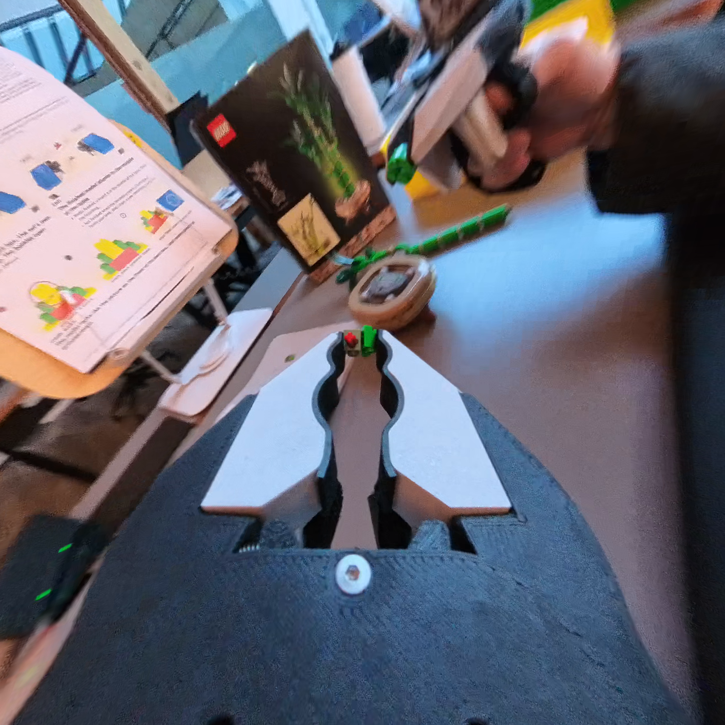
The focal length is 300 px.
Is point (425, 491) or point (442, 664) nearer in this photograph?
point (442, 664)

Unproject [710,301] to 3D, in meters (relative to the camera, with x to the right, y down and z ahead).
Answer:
(0.224, -0.039, 0.196)

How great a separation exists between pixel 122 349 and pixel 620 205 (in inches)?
21.06

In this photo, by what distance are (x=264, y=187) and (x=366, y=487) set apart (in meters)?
0.419

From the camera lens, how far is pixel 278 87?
38.9 centimetres

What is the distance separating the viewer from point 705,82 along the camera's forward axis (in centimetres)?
19.9

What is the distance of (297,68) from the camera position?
1.277 feet

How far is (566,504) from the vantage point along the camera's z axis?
0.210 ft

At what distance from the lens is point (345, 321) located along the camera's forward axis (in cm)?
42.6

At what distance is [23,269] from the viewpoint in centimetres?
34.4

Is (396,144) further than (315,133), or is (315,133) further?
(315,133)

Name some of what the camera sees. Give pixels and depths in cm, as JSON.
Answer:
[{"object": "long segmented green stalk", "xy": [451, 233], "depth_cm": 40.3}, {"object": "smooth brown table", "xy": [529, 353], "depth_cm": 26.1}, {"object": "dark glossy box", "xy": [294, 157], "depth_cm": 43.0}]

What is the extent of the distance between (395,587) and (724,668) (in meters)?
0.177

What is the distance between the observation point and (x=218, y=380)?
49.8 cm

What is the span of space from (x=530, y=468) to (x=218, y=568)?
0.221 ft

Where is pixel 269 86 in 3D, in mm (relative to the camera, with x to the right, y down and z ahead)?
(-118, -349, 384)

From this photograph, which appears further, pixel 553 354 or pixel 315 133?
pixel 315 133

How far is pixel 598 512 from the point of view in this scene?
0.178 meters
